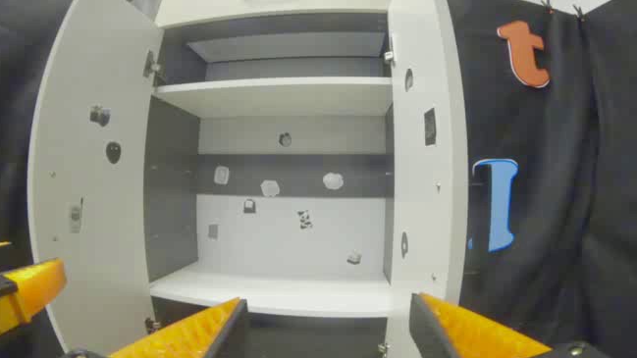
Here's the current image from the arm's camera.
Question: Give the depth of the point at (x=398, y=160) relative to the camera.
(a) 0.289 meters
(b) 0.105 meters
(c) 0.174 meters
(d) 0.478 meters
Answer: (d)

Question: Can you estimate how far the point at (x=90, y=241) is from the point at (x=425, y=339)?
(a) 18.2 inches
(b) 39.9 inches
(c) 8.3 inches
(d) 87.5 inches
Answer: (a)

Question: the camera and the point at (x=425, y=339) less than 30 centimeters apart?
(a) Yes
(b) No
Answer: (a)

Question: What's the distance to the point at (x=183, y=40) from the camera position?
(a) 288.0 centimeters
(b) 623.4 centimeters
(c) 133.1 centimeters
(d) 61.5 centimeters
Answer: (d)

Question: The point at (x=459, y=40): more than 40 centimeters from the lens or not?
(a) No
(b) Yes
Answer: (b)

